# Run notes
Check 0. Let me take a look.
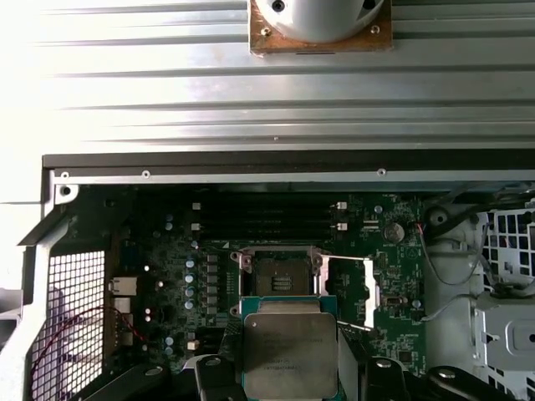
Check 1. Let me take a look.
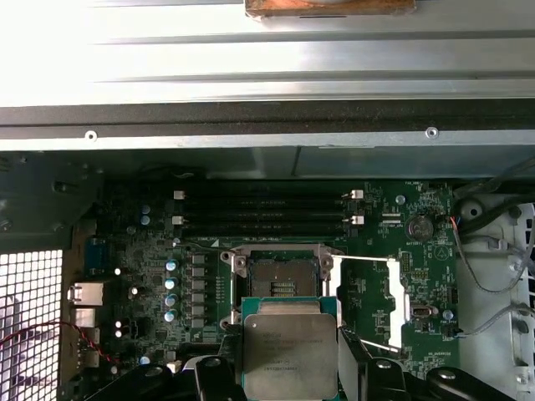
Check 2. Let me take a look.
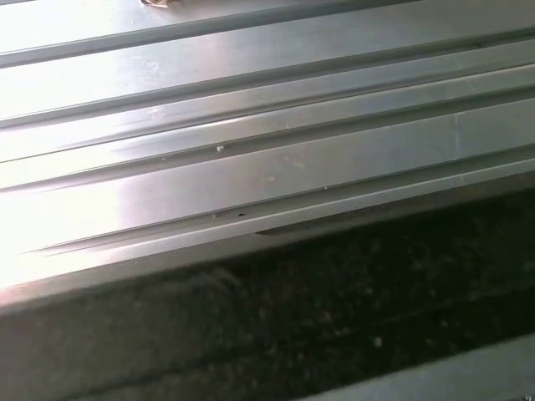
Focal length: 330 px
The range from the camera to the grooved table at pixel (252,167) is 21 cm.
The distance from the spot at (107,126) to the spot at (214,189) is 8 cm.
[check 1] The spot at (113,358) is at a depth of 27 cm.
